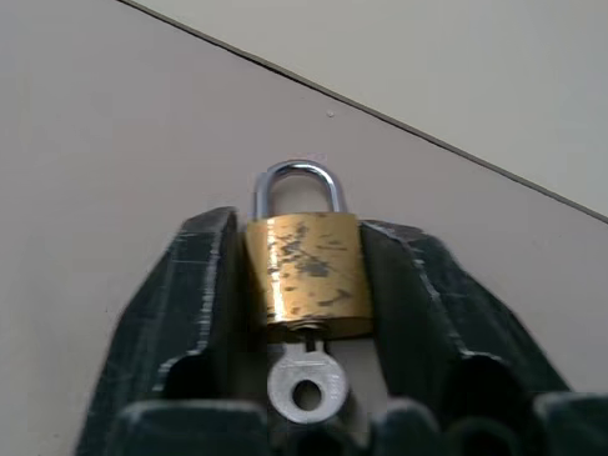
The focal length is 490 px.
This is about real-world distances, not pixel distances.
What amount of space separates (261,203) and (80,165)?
1.64 inches

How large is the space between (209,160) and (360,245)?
0.038 m

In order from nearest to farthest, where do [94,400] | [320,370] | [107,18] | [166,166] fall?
[94,400], [320,370], [166,166], [107,18]

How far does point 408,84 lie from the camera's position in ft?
0.430

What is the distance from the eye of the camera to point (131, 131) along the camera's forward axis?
0.112 m

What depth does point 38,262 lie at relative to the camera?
0.091 m

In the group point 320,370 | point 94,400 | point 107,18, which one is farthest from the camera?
point 107,18

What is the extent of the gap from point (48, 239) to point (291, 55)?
0.078 meters

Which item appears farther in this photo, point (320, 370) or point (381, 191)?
point (381, 191)

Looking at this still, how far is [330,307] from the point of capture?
0.087m

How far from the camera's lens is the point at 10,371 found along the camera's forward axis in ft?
0.262

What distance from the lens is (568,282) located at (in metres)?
0.103

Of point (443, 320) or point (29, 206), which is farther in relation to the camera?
point (29, 206)

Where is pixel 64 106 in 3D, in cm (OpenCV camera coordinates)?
(-5.8, -2.9, 11.4)

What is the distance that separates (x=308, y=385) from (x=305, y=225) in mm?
29

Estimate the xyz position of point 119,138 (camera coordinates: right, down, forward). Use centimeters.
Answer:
(-4.3, -2.1, 11.1)

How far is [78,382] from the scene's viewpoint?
8.0cm

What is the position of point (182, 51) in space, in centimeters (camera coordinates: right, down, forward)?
(-3.2, -4.7, 12.8)

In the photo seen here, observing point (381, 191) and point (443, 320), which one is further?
point (381, 191)

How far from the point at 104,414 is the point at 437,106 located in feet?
0.342

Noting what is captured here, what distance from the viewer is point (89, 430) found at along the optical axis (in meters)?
0.060

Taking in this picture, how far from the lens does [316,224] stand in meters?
0.096

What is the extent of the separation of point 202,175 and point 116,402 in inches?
2.22
